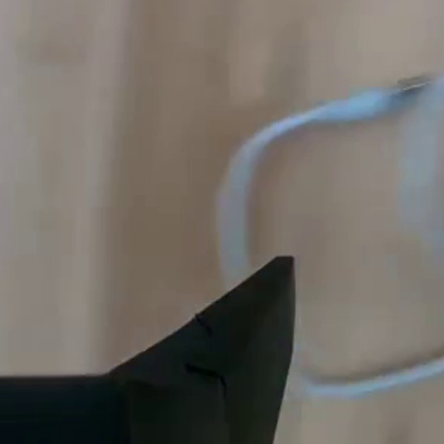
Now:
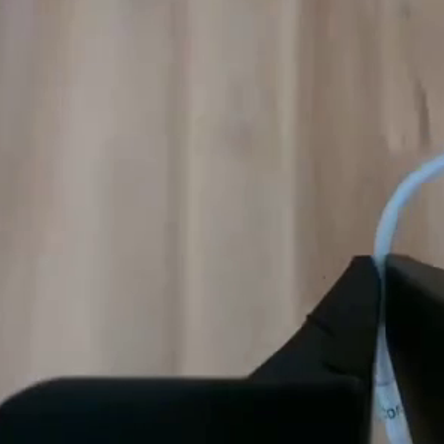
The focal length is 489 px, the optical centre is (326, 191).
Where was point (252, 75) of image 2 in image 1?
[46, 21]
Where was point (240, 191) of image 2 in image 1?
[18, 166]
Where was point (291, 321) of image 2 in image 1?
[66, 326]
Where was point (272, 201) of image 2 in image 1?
[55, 184]
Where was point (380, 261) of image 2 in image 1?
on the gripper
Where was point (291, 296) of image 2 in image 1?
[68, 298]
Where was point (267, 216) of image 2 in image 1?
[48, 202]
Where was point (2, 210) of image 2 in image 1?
out of view
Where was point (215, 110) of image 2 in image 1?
out of view
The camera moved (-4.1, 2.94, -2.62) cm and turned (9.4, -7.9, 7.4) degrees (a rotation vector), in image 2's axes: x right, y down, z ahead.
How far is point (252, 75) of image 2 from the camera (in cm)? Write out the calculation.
Match in image 1: (46, 21)
Lens distortion: small
With the camera's turn undone = (46, 21) rotated by (-9.4, 7.9, -7.4) degrees = (125, 144)
Disparity in x = 125 - 252 = -127 px
Pixels from centre = 125 - 326 = -201 px
Depth = (focal length * move right - pixels from centre * move ahead) / disparity = (489 * (-4.1) - (-201) * (-2.62)) / (-127) = (-2004.9 - 526.62) / (-127) = -2531.52 / (-127) = 19.9 cm
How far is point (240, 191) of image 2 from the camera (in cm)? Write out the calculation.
Match in image 1: (18, 166)
Lens distortion: small
With the camera's turn undone = (18, 166) rotated by (-9.4, 7.9, -7.4) degrees = (107, 279)
Disparity in x = 107 - 240 = -133 px
Pixels from centre = 107 - 326 = -219 px
Depth = (focal length * move right - pixels from centre * move ahead) / disparity = (489 * (-4.1) - (-219) * (-2.62)) / (-133) = (-2004.9 - 573.78) / (-133) = -2578.68 / (-133) = 19.4 cm
